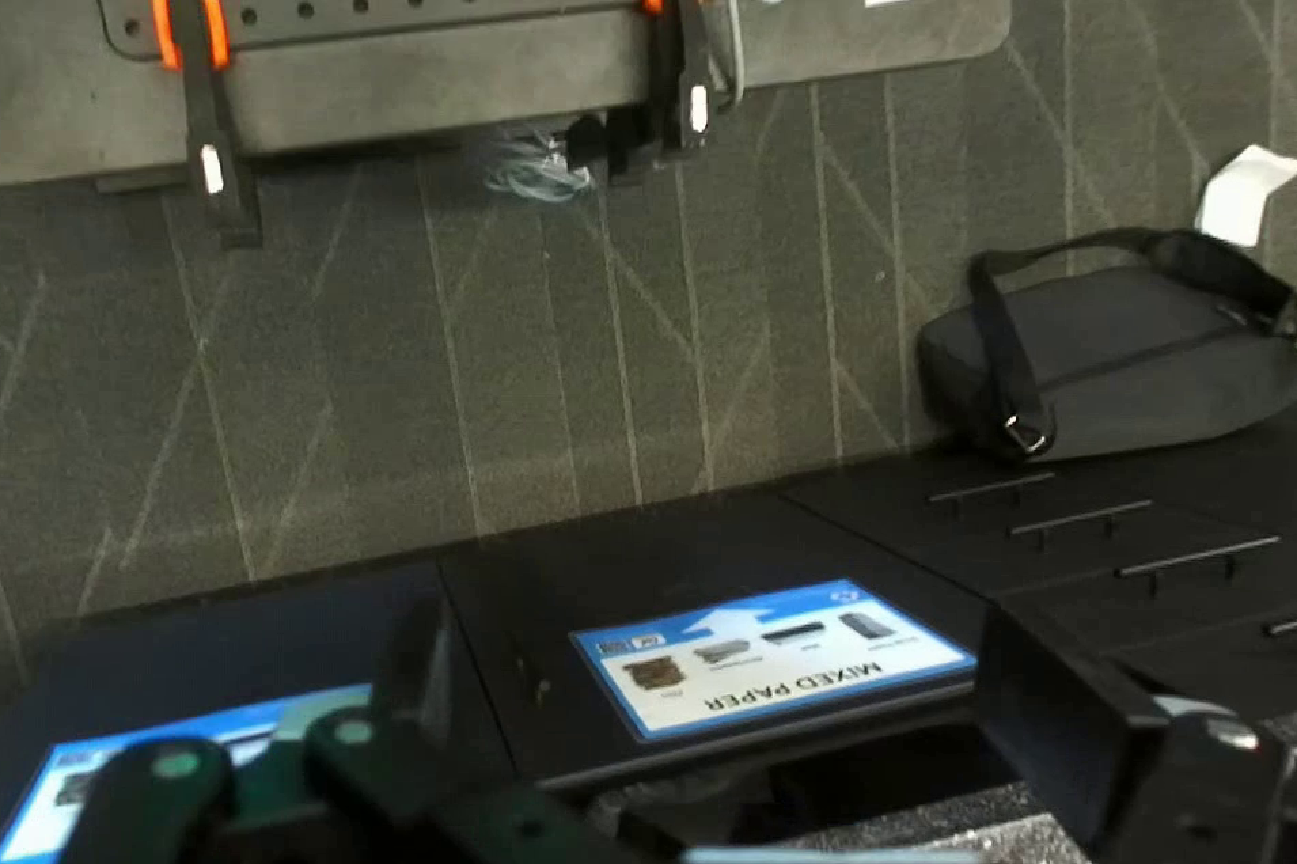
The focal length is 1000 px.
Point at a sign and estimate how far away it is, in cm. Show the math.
Location: (803, 647)
Edge pixels: (610, 687), (919, 624)
Size in the image = √((919 − 610)² + (687 − 624)²) = 315 px
Actual size ≈ 27.3 cm
Distance from the camera = focal length × actual size ÷ size in the image = 1000 × 27.3 ÷ 315 = 86.7 cm
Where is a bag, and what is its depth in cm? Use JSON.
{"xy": [1148, 355], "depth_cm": 124.8}
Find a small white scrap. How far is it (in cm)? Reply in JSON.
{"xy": [1237, 192], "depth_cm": 142.7}
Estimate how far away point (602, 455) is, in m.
1.350
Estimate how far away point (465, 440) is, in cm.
131.2
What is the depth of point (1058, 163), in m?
1.377
